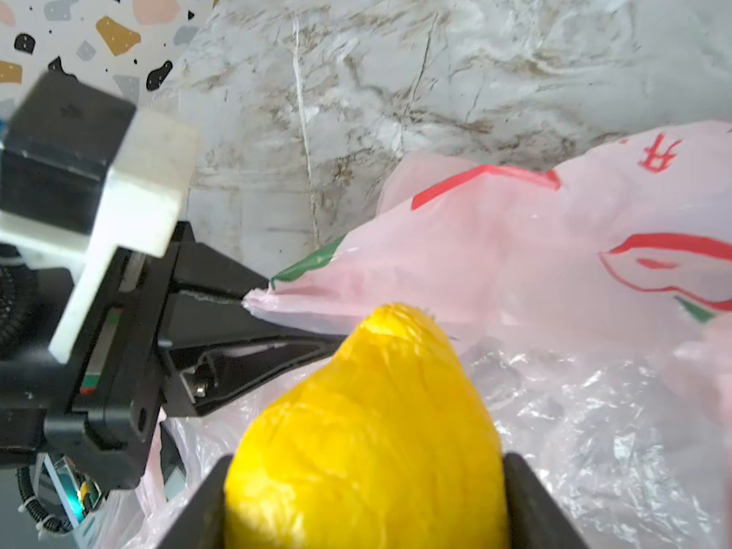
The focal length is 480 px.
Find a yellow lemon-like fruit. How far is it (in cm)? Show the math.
Location: (362, 410)
Endpoints: (228, 470), (503, 470)
Span in pixels = 503 − 228 = 275 px
Actual span ≈ 4.6 cm
Depth = focal length × actual span / span in pixels = 480 × 4.6 / 275 = 8.0 cm
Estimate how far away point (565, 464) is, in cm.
28.6
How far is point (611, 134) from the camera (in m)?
0.34
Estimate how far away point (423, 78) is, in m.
0.44
